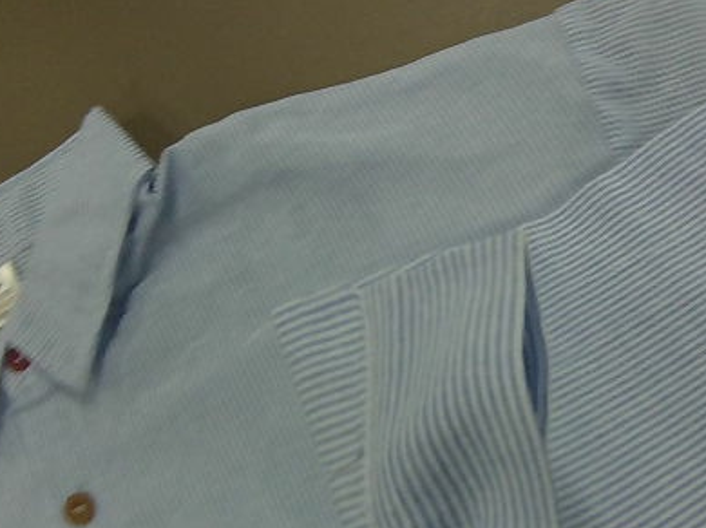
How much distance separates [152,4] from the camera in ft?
1.269

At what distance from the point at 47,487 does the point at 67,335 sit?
62mm

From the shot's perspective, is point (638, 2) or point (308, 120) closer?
point (638, 2)

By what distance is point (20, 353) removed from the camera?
0.368 meters

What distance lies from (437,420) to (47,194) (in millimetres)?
265

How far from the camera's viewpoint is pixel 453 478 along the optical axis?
169 millimetres

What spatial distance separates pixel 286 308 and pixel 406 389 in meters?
0.141

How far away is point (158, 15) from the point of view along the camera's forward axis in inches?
15.12

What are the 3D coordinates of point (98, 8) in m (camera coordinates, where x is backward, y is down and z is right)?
(-0.397, -0.119, -0.117)

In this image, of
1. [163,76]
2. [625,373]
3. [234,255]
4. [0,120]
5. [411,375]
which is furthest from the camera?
[0,120]

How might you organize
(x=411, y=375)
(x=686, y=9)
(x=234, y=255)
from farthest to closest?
(x=234, y=255), (x=686, y=9), (x=411, y=375)

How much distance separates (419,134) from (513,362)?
0.170 metres

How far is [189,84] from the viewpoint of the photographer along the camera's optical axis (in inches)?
14.60

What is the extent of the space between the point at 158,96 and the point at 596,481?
24.5cm

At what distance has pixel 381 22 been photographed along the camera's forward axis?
0.344 metres

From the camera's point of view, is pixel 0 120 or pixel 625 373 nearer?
pixel 625 373

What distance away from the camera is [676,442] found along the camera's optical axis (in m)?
0.258

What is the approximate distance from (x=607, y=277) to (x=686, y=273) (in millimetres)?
26

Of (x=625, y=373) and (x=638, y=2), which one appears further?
(x=638, y=2)

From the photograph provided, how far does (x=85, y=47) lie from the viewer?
395mm

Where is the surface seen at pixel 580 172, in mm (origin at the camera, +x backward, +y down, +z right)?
(-300, -33, 83)

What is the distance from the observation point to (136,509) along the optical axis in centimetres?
33.4

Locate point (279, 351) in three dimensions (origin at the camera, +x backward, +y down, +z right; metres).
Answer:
(-0.327, 0.034, -0.028)
